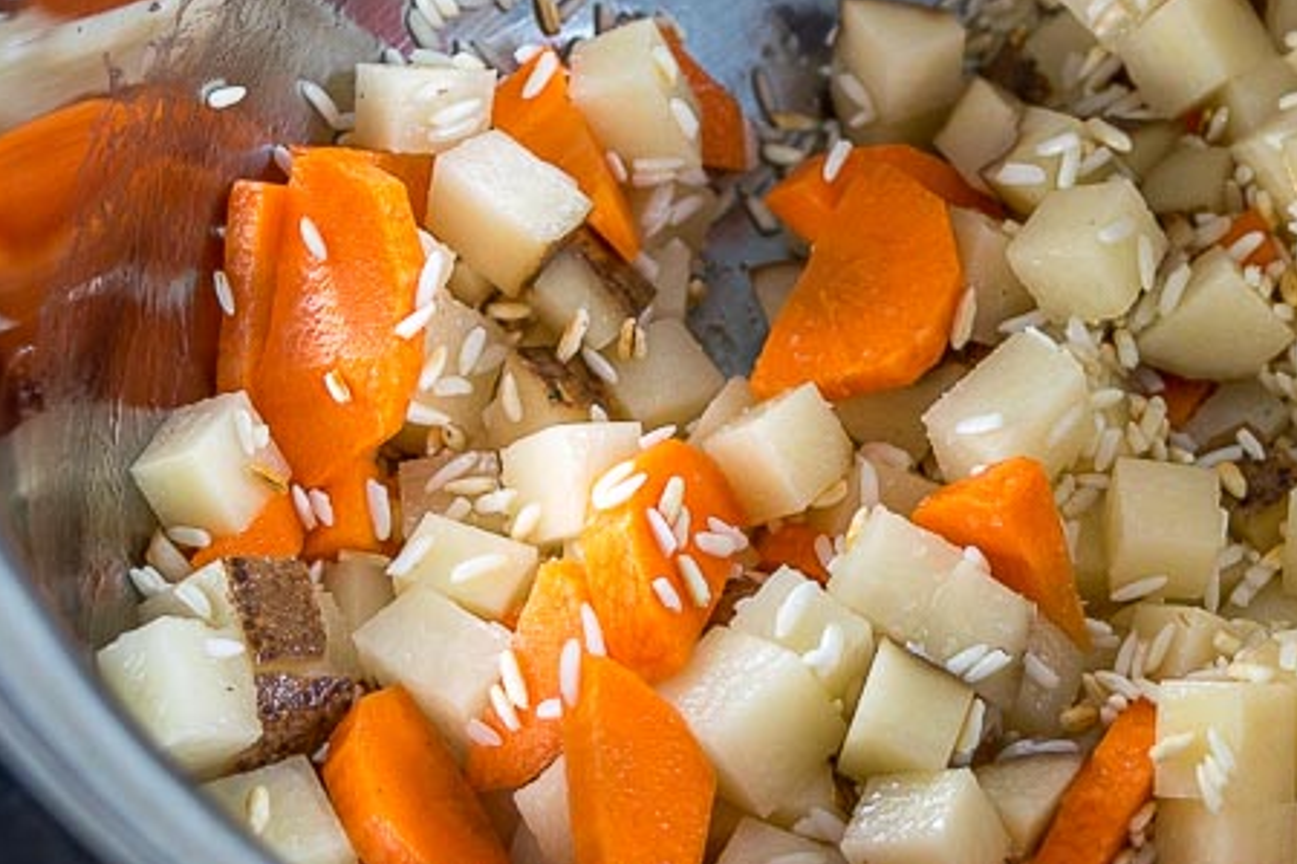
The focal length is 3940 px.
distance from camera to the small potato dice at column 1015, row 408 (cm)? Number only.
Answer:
35.1
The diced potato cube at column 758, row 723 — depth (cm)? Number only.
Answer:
33.4
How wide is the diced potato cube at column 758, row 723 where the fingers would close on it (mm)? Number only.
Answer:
12
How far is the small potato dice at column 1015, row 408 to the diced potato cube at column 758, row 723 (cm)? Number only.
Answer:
3.9
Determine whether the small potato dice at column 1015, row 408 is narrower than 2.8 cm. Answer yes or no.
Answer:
yes
